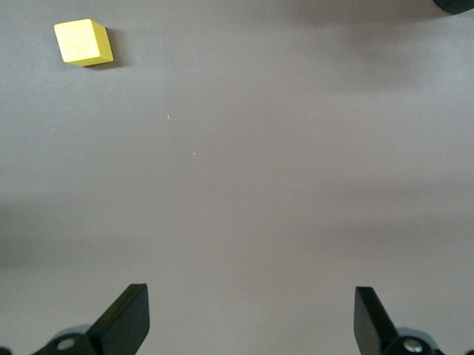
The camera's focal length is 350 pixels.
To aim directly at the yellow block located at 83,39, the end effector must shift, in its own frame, up.
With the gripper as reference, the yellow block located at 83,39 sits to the left.
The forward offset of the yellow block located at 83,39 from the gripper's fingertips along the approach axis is 32.1 centimetres.
